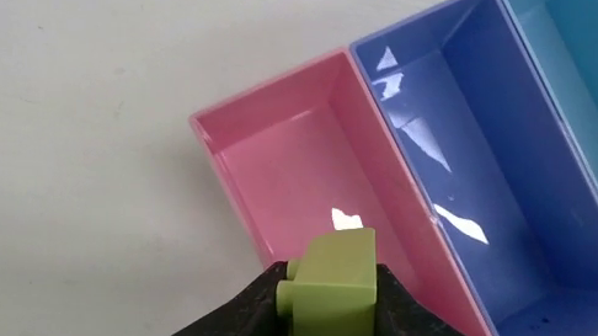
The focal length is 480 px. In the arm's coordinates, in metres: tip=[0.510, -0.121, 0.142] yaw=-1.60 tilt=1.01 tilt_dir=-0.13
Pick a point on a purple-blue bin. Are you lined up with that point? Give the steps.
Purple-blue bin: at (449, 74)
Going straight down, the gripper lands at: (326, 274)
Gap right in the picture ~ 0.084 m
Gap up in the picture ~ 0.115 m
Picture right, in the arm's axes = (cos(yaw), sin(yaw)) = (cos(-1.60), sin(-1.60)) = (-0.029, -1.000)
Picture up, in the arm's axes = (-sin(yaw), cos(yaw)) = (1.000, -0.029)
Move = gap right * picture right + gap up * picture up = 0.084 * (-0.029, -1.000) + 0.115 * (1.000, -0.029) = (0.113, -0.087) m
New position = tip + move = (0.510, -0.121) + (0.113, -0.087) = (0.623, -0.208) m
Distance to move = sqrt(0.113**2 + (-0.087)**2) = 0.143 m
Lined up (within 0.02 m)? 0.143 >= 0.02, so no
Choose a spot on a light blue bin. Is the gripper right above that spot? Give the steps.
Light blue bin: at (597, 36)
Going straight down, the gripper lands at: (326, 274)
Gap right in the picture ~ 0.160 m
Gap up in the picture ~ 0.130 m
Picture right, in the arm's axes = (cos(yaw), sin(yaw)) = (cos(-1.60), sin(-1.60)) = (-0.029, -1.000)
Picture up, in the arm's axes = (-sin(yaw), cos(yaw)) = (1.000, -0.029)
Move = gap right * picture right + gap up * picture up = 0.160 * (-0.029, -1.000) + 0.130 * (1.000, -0.029) = (0.125, -0.164) m
New position = tip + move = (0.510, -0.121) + (0.125, -0.164) = (0.635, -0.285) m
Distance to move = sqrt(0.125**2 + (-0.164)**2) = 0.206 m
Lined up (within 0.02 m)? 0.206 >= 0.02, so no
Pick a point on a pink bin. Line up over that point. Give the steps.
Pink bin: at (308, 163)
Going straight down, the gripper lands at: (326, 274)
Gap right in the picture ~ 0.002 m
Gap up in the picture ~ 0.062 m
Picture right, in the arm's axes = (cos(yaw), sin(yaw)) = (cos(-1.60), sin(-1.60)) = (-0.029, -1.000)
Picture up, in the arm's axes = (-sin(yaw), cos(yaw)) = (1.000, -0.029)
Move = gap right * picture right + gap up * picture up = 0.002 * (-0.029, -1.000) + 0.062 * (1.000, -0.029) = (0.062, -0.004) m
New position = tip + move = (0.510, -0.121) + (0.062, -0.004) = (0.572, -0.125) m
Distance to move = sqrt(0.062**2 + (-0.004)**2) = 0.062 m
Lined up before the move (within 0.02 m)? 0.062 >= 0.02, so no
